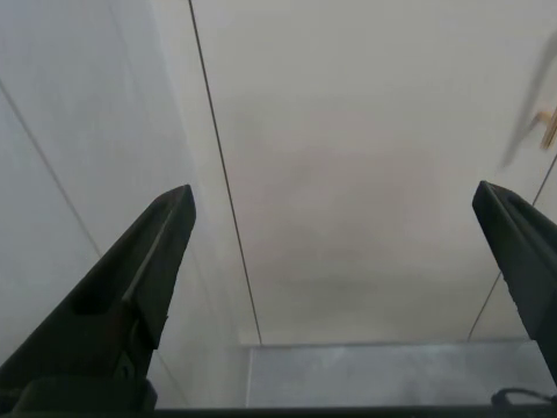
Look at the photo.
- the point at column 248, row 95 / the white cabinet doors at column 344, row 174 distance (meters): 0.16
- depth at the white cabinet doors at column 344, row 174 (meters): 0.52
- distance the point at column 354, row 28 to the point at column 518, row 365 (meters): 0.74
- distance between the point at column 425, row 366 and the point at column 331, row 59 (meters): 0.63
- lens-to-point at column 354, row 28 distance (meters): 0.39
- more remote of the point at column 331, row 59 and the point at column 425, row 366: point at column 425, row 366
